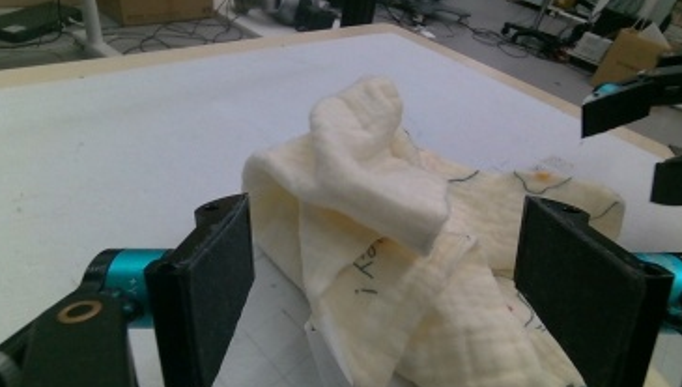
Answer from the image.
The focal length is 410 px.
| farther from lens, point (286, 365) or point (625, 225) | point (625, 225) |
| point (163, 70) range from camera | 35.1 centimetres |
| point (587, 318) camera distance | 7.4 centimetres |
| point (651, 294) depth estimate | 6.2 centimetres |
